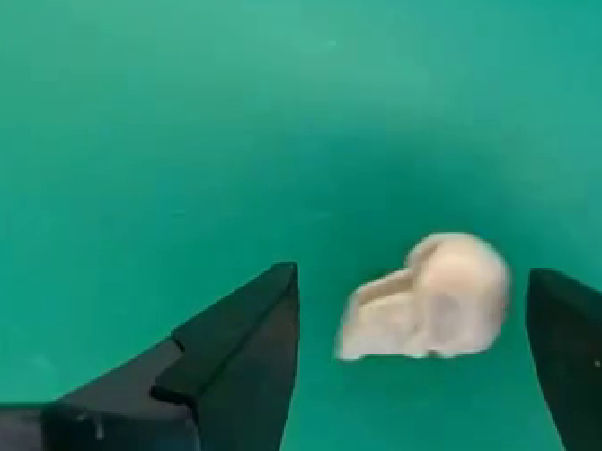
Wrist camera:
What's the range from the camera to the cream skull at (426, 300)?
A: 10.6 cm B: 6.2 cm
A
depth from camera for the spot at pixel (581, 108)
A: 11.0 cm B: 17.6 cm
A
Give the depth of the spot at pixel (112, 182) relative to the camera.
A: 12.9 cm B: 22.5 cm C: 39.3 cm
A
